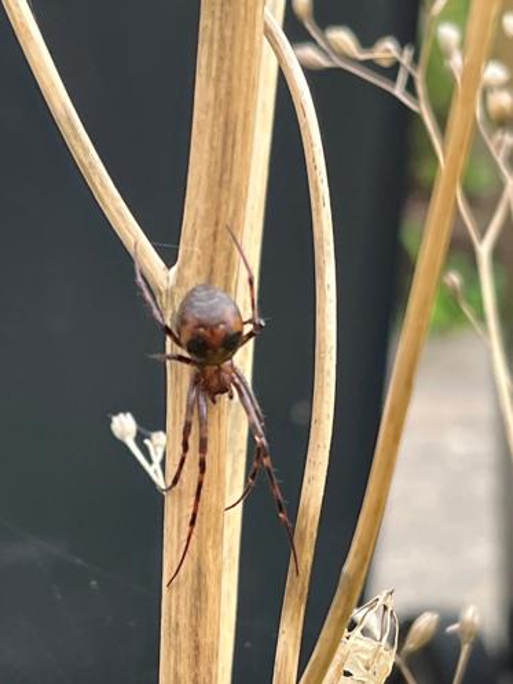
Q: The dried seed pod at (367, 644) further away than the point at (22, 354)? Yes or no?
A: no
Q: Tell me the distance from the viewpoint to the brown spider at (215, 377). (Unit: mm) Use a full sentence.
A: From the viewpoint of this photo, the brown spider at (215, 377) is 151 millimeters away.
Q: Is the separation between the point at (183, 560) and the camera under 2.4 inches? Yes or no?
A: no
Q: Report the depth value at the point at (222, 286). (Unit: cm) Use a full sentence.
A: The depth of the point at (222, 286) is 14.2 centimeters.
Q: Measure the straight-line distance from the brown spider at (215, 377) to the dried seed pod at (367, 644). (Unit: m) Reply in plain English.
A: Straight-line distance, the brown spider at (215, 377) to the dried seed pod at (367, 644): 0.028 meters.
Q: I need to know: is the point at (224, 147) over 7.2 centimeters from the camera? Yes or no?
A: yes
